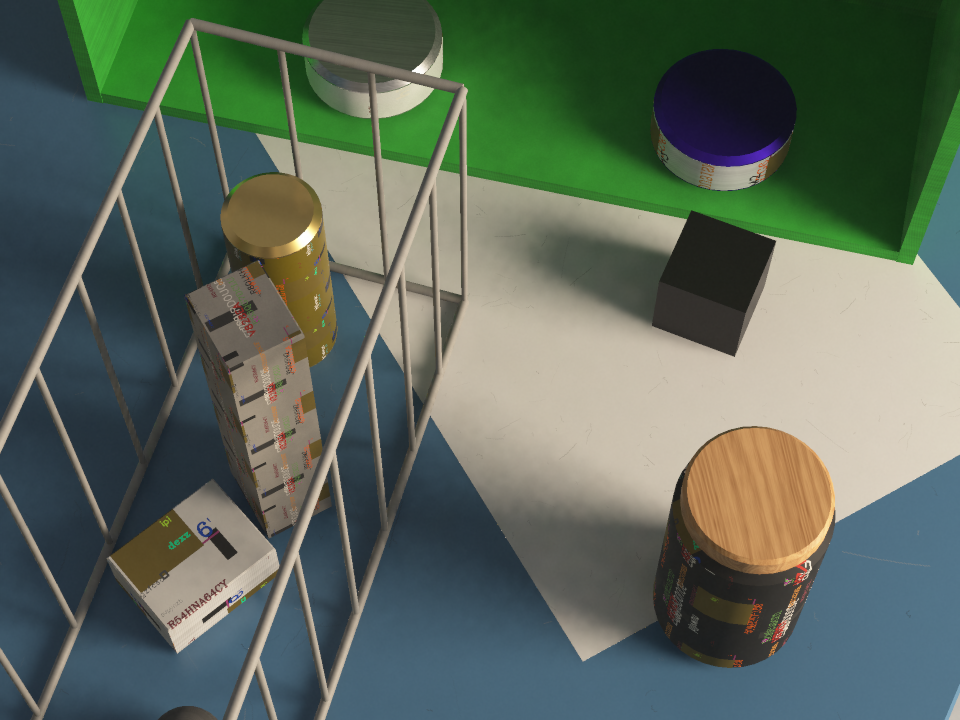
the jar seen at (743, 545) depth: 90.8 cm
the can seen at (722, 119) camera distance: 114.2 cm
depth separation point (699, 633) to point (217, 122): 19.8 cm
the cube seen at (712, 283) distance to camera: 108.2 cm
dist the jar seen at (743, 545) to the can seen at (722, 119): 32.8 cm
range to point (629, 596): 104.9 cm
